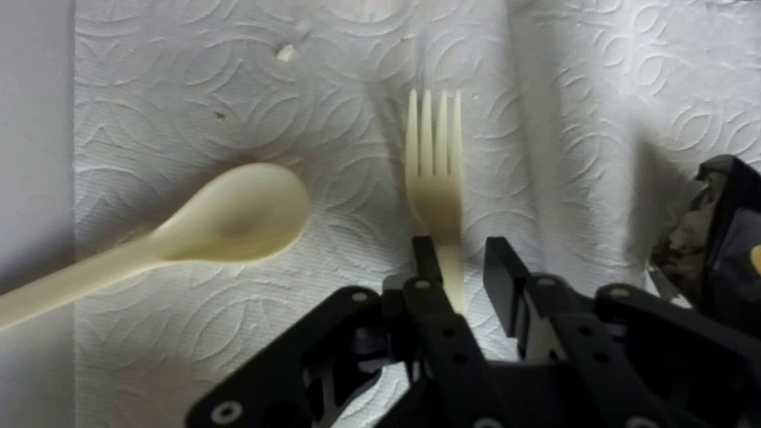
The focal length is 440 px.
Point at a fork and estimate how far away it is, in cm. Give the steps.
Location: (436, 190)
Edge pixels: (408, 202), (462, 202)
Apparent size = 462 - 408 = 54 px
True size: about 2.2 cm
Distance = focal length * true size / apparent size = 440 * 2.2 / 54 = 17.9 cm
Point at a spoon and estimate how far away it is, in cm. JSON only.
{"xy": [238, 214], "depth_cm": 15.9}
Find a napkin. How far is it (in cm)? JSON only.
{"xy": [357, 113], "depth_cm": 17.9}
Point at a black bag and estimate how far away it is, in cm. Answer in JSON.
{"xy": [734, 268], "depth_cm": 15.6}
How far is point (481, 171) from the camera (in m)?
0.18
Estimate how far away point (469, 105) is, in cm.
18.8
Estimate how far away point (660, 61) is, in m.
0.21
